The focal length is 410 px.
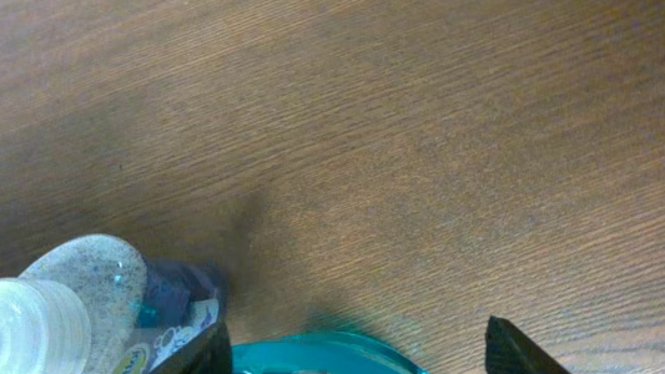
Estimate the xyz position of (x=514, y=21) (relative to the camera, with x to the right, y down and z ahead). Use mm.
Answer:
(125, -113, 276)

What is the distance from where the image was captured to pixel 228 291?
0.239 meters

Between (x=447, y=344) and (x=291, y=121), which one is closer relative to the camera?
(x=447, y=344)

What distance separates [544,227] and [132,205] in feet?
0.838

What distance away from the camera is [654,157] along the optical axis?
237 mm

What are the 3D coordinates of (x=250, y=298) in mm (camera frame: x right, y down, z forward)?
(-48, 66, 238)

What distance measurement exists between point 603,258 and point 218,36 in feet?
0.951

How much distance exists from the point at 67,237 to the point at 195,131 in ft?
0.346

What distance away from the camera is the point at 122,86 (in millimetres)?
294

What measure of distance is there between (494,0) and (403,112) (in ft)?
0.356

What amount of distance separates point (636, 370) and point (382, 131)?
0.632 feet

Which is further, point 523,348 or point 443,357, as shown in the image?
point 443,357

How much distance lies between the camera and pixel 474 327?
0.219m

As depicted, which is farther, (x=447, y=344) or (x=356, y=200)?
(x=356, y=200)

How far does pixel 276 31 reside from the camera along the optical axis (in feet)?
0.966

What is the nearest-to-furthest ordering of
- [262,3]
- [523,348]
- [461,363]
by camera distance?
[523,348] → [461,363] → [262,3]

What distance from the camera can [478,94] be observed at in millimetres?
262

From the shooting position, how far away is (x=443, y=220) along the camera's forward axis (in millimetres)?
239

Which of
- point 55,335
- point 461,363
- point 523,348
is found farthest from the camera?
point 461,363

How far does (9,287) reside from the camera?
12.3 centimetres

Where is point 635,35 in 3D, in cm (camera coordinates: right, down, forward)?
(20.1, -10.1, 26.3)

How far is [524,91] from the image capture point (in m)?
0.259

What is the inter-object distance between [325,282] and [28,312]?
0.477 feet
